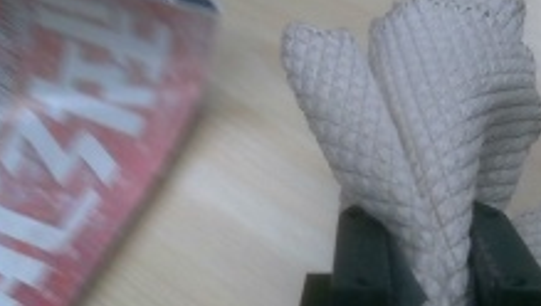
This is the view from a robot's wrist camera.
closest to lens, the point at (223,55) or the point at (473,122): point at (473,122)
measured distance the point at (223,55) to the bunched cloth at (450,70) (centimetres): 12.6
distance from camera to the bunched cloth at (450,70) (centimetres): 9.8
